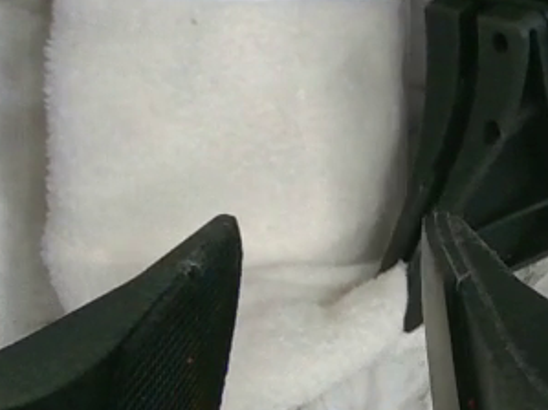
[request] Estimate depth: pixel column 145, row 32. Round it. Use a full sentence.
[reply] The distance from the camera to pixel column 145, row 32 is 25 centimetres.
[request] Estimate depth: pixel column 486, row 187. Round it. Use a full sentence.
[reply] The distance from the camera to pixel column 486, row 187 is 29 centimetres.
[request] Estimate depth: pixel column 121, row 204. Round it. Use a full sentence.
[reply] The distance from the camera to pixel column 121, row 204 is 25 centimetres.
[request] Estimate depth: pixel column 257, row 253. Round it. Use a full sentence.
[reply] The distance from the camera to pixel column 257, row 253 is 29 centimetres.
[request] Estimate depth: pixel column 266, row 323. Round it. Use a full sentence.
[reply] The distance from the camera to pixel column 266, row 323 is 29 centimetres.
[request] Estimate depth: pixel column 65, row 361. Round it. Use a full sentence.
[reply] The distance from the camera to pixel column 65, row 361 is 8 centimetres.
